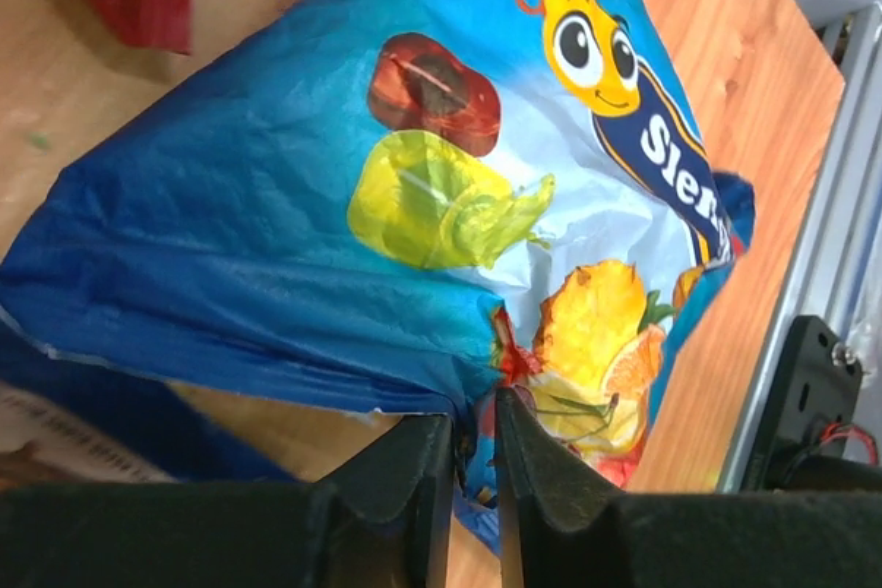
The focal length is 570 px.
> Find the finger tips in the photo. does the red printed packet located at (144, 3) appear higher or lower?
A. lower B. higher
B
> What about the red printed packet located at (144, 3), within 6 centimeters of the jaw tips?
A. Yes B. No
B
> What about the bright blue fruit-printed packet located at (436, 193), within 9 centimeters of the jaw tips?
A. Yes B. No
A
